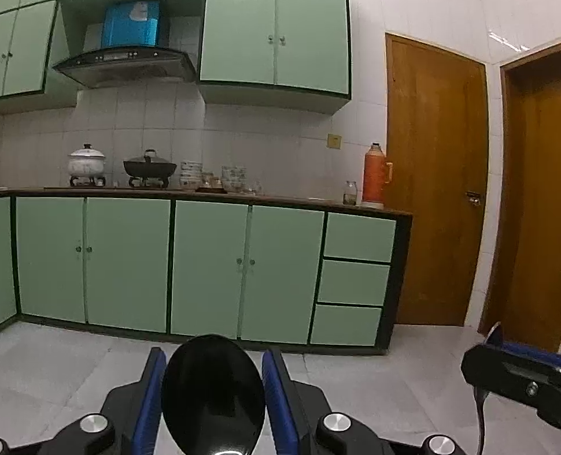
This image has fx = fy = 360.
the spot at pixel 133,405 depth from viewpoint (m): 0.08
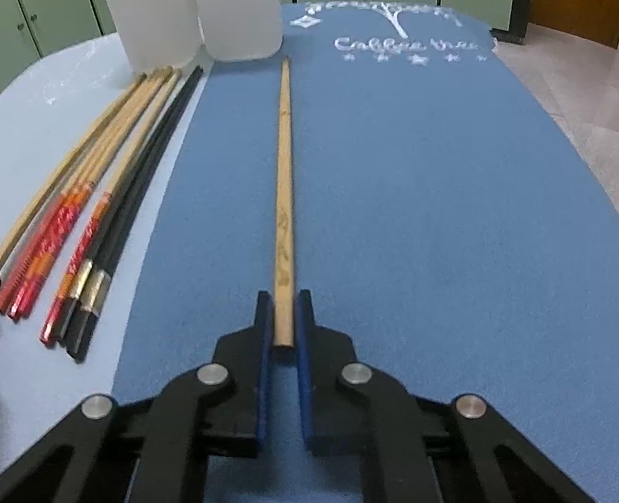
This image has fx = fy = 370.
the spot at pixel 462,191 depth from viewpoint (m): 0.17
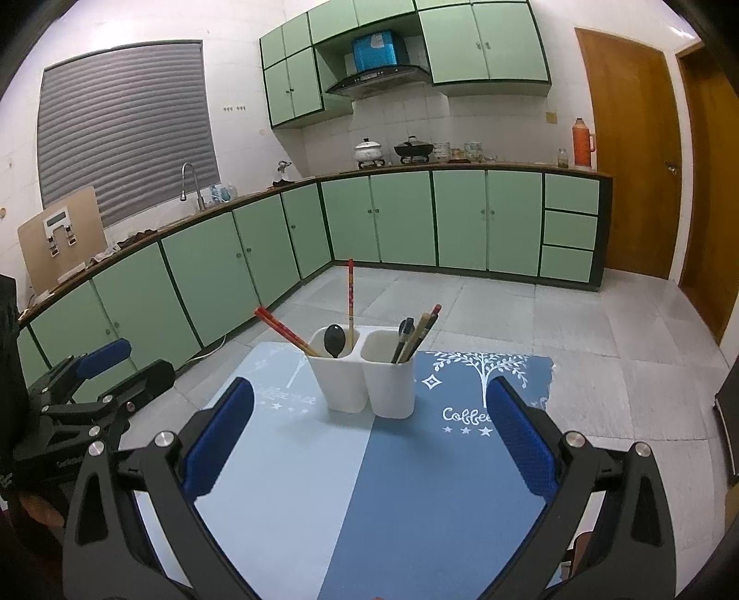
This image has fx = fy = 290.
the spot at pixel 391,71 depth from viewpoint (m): 1.47
